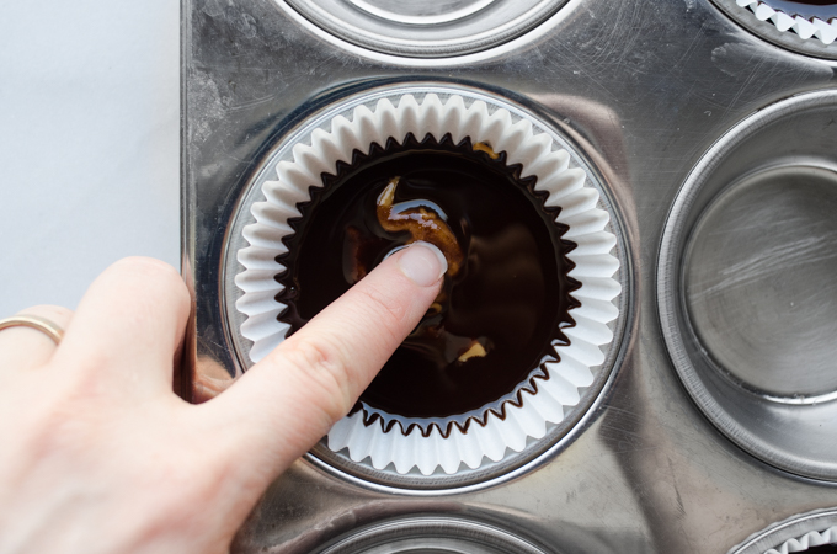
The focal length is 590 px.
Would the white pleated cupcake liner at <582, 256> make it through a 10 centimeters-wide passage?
Yes.

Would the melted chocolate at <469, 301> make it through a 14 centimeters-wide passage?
Yes.

